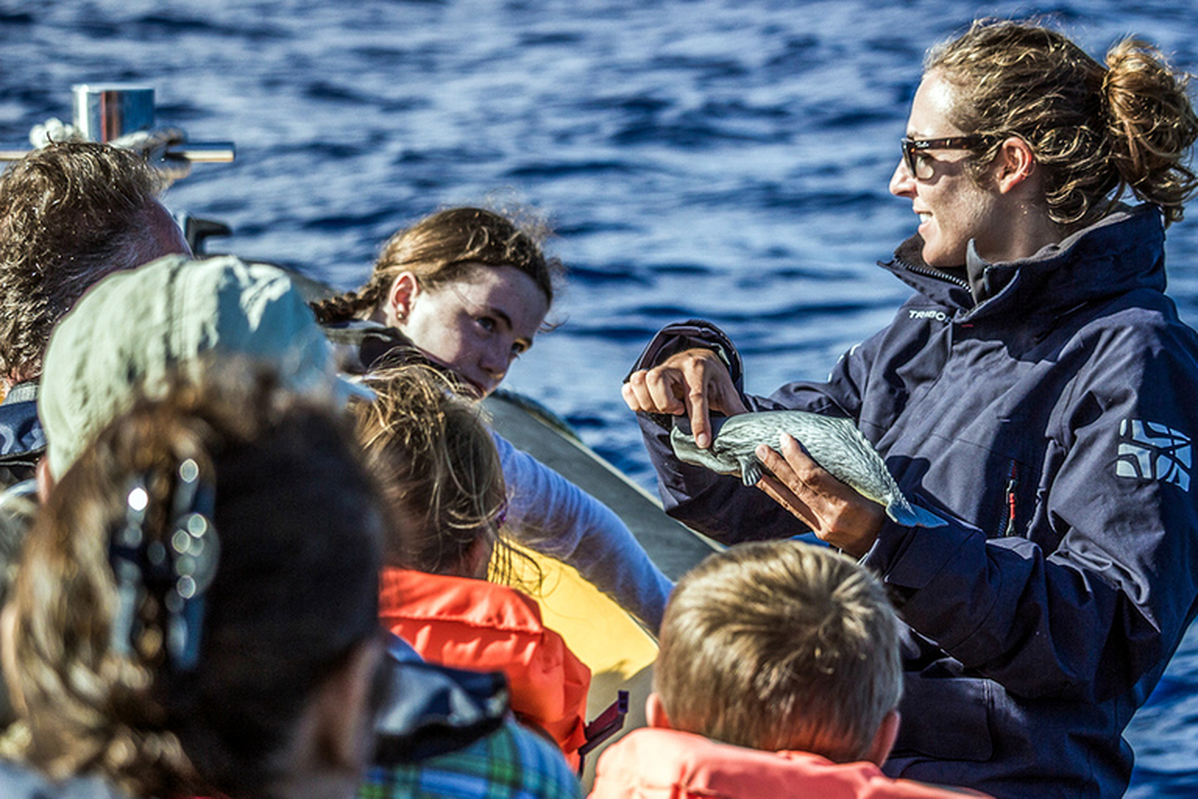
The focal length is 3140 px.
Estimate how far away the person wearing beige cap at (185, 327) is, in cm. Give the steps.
Endpoints: (37, 412), (326, 335)
Real size ≈ 23.0 cm
Size in the image = √((326 - 37)² + (412 - 335)²) = 299 px
Depth = focal length × real size / size in the image = 3140 × 23.0 / 299 = 241.5 cm
